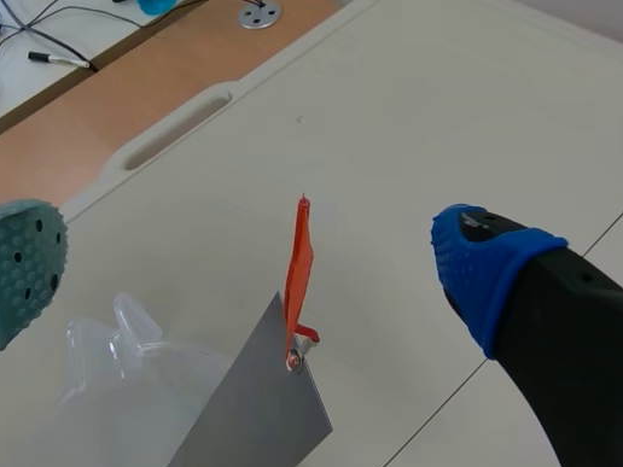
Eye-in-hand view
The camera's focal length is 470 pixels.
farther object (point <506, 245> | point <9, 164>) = point <9, 164>
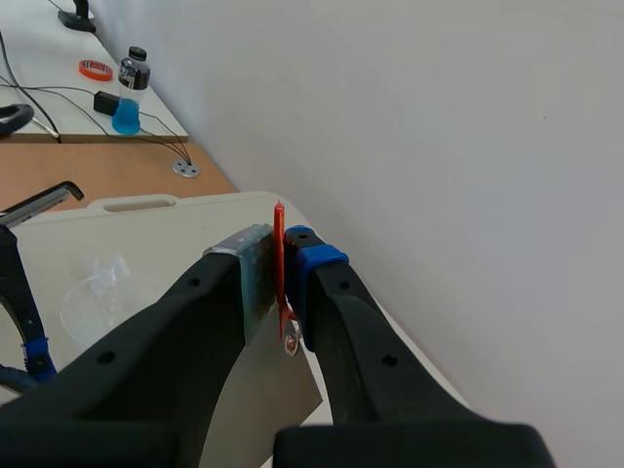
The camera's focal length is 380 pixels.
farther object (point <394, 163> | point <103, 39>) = point <103, 39>
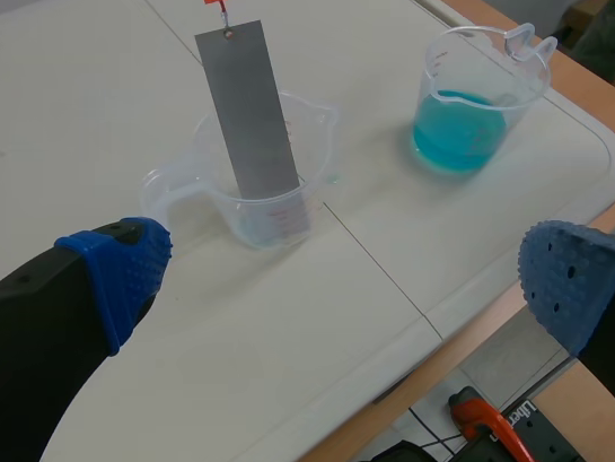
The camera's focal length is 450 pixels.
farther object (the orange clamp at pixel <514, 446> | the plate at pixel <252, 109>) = the orange clamp
